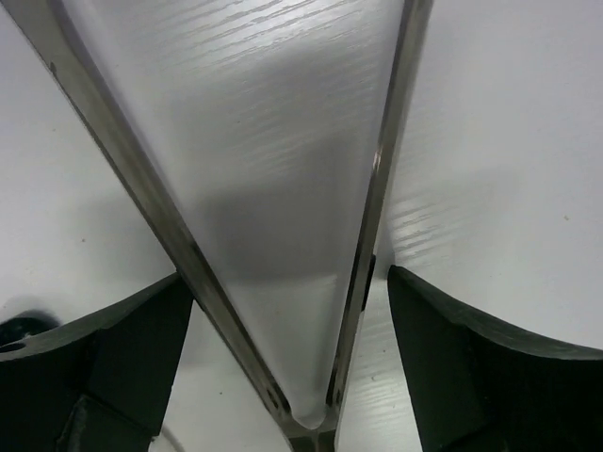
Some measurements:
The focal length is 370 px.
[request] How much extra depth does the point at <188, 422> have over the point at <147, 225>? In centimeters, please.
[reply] 4.1
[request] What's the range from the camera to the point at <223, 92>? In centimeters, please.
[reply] 12.5
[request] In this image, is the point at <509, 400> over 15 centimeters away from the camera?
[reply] No.
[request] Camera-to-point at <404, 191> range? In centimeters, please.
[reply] 14.1
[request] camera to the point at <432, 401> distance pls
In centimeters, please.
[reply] 10.2
